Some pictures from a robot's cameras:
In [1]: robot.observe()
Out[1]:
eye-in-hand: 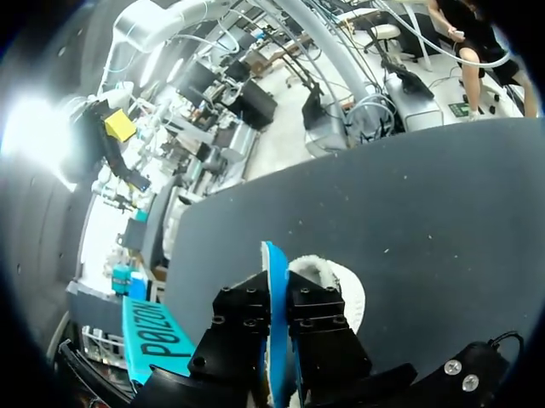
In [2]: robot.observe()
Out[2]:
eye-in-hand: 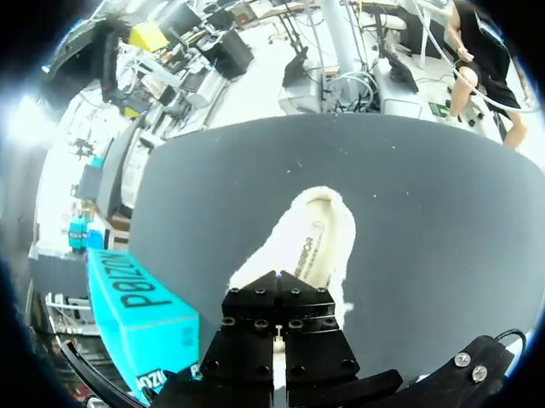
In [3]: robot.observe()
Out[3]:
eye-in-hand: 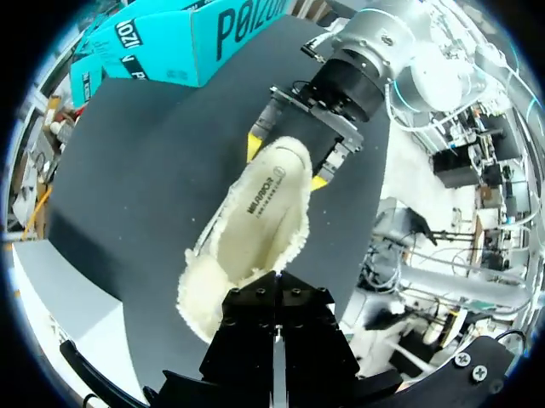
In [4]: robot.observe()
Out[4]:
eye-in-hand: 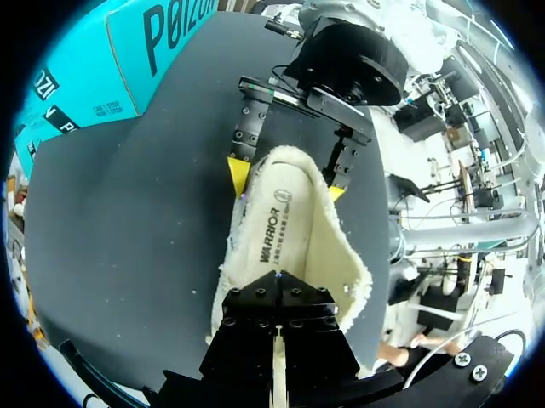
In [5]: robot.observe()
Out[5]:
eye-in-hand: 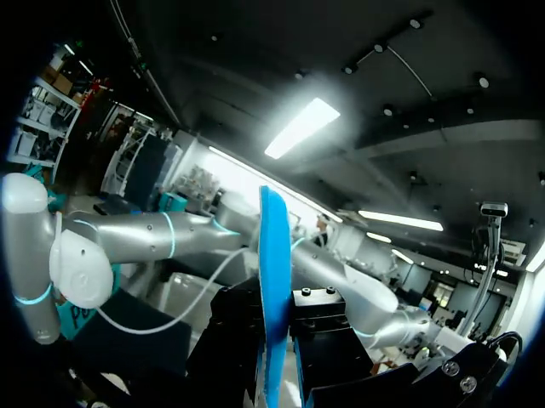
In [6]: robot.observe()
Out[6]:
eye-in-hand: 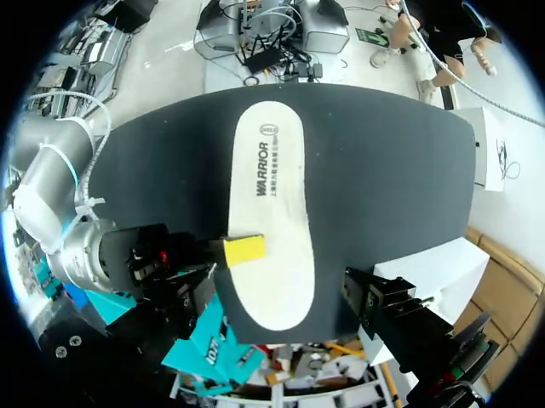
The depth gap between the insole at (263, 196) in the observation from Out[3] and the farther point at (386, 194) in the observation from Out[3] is 1033 mm.
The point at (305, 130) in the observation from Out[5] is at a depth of 2361 mm.
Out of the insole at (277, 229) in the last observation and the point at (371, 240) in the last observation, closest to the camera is the insole at (277, 229) in the last observation.
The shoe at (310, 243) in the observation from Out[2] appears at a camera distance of 176 mm.
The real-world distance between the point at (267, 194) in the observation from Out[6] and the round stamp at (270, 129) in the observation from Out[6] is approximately 62 mm.
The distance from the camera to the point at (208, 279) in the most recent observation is 92 mm.
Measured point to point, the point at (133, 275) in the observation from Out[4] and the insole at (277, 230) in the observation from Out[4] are 160 mm apart.
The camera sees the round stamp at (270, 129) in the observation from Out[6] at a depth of 159 mm.
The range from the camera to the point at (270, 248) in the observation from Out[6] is 168 mm.
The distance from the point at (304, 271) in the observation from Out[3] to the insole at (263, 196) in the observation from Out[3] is 133 mm.
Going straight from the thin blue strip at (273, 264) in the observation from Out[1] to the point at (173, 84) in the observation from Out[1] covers 6286 mm.
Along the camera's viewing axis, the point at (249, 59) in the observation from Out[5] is 2035 mm out.
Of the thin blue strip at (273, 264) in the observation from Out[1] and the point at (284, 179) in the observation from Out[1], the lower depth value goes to the thin blue strip at (273, 264) in the observation from Out[1].
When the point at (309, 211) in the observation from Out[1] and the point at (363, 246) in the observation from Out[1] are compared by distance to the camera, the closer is the point at (363, 246) in the observation from Out[1].
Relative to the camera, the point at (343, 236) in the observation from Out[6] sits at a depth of 339 mm.
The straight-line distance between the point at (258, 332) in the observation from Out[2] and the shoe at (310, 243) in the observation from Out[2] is 121 mm.
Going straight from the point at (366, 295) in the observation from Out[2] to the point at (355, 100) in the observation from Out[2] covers 1049 mm.
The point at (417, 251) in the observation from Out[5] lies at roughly 5155 mm from the camera.
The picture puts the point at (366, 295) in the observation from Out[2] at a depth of 174 mm.
